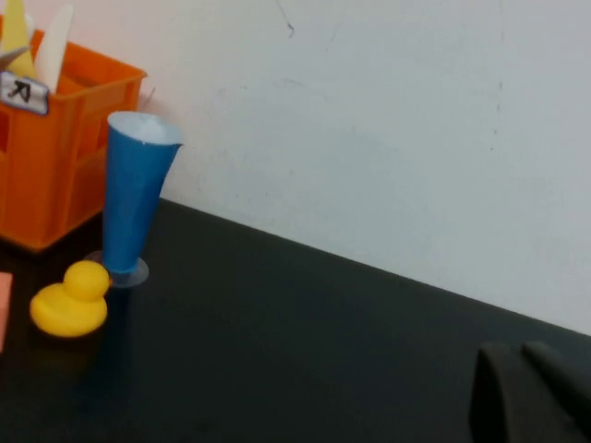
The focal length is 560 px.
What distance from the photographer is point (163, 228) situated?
560mm

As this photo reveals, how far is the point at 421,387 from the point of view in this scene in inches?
18.47

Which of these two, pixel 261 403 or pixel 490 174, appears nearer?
pixel 261 403

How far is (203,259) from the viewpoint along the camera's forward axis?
53.3 centimetres

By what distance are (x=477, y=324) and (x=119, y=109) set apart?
41.2 centimetres

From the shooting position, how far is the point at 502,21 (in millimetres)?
511

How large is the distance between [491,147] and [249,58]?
0.255 metres

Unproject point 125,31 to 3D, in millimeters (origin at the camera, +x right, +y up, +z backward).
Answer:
(-165, 197, -552)

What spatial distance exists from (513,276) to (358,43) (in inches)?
11.91

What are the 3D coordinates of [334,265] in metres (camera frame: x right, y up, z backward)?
(0.044, -0.034, -0.605)

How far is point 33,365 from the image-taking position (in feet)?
1.192

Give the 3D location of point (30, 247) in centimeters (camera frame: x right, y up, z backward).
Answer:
(-21.4, -1.2, -45.9)

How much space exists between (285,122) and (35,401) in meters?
0.348

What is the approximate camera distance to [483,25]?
0.514 m

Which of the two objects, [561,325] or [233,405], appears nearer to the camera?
[233,405]

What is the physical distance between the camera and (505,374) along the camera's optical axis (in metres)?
0.100

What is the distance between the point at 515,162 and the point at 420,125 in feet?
0.338

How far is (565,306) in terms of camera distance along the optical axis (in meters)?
0.629

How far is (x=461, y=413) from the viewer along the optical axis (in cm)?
45.5

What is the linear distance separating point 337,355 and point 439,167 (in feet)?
0.753
